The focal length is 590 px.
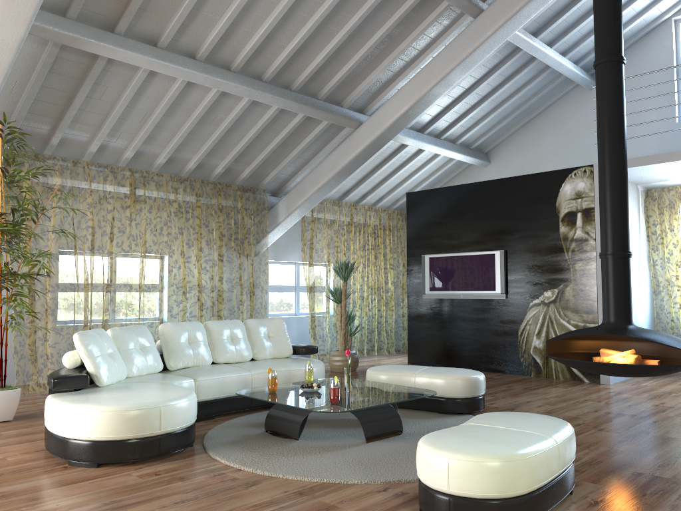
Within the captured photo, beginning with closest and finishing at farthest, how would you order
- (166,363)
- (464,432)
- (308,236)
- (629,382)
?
(464,432) → (166,363) → (629,382) → (308,236)

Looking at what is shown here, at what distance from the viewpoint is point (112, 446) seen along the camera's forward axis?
359 centimetres

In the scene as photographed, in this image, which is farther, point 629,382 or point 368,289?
point 368,289

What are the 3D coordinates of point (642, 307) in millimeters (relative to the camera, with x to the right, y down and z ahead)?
(3968, 687, 7759)

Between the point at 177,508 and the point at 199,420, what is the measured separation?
2010mm

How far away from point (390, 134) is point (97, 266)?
7096 mm

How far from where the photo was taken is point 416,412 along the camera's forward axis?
5.18 m

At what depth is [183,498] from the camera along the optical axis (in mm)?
3058

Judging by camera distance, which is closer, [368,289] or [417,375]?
[417,375]

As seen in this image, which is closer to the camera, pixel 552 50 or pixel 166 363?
pixel 166 363

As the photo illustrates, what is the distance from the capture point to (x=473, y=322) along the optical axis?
8144mm

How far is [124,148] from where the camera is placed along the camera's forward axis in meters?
6.92

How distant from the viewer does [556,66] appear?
792cm

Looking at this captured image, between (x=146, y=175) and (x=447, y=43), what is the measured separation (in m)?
7.12

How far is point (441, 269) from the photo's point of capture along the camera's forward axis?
8.48m

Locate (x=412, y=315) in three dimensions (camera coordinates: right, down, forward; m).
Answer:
(1.08, 0.89, 8.87)

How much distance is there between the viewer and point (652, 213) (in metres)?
12.7

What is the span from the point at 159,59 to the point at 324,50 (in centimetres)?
185

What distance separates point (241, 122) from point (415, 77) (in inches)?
85.7

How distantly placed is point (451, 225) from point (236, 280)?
6.38m

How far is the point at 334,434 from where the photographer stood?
4354mm

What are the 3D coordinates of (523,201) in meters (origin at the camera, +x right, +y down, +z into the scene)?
(2.38, -0.71, 7.70)

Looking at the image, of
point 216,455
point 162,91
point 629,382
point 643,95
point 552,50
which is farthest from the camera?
point 643,95
